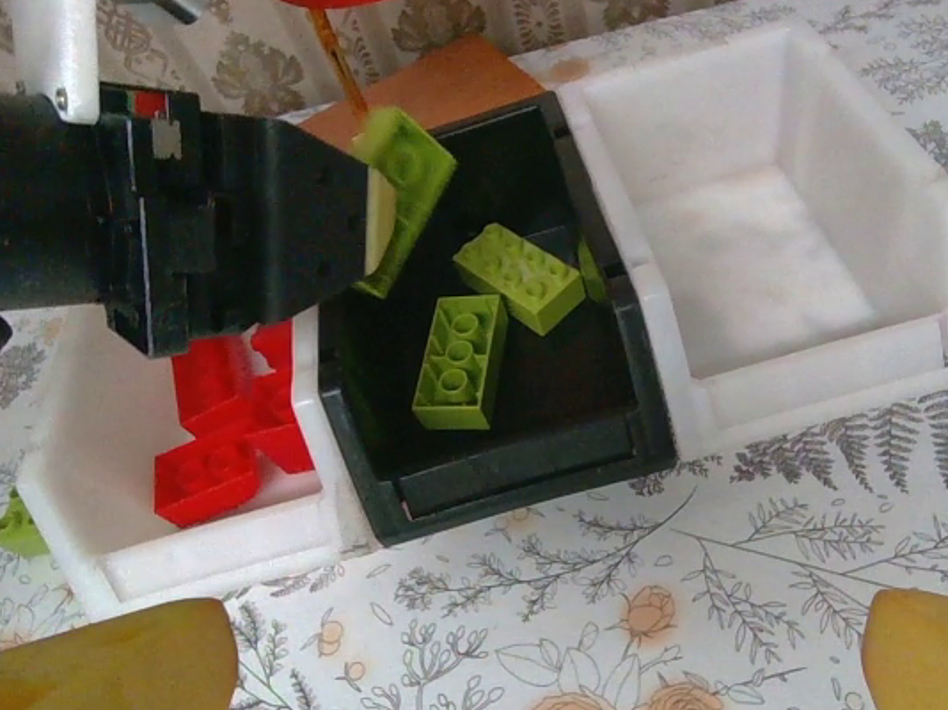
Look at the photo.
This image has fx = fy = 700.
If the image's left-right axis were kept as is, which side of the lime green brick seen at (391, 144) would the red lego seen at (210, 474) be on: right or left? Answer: left
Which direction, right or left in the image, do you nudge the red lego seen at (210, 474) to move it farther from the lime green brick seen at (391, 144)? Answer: left
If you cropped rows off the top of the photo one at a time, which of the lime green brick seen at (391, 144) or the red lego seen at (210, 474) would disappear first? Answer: the lime green brick
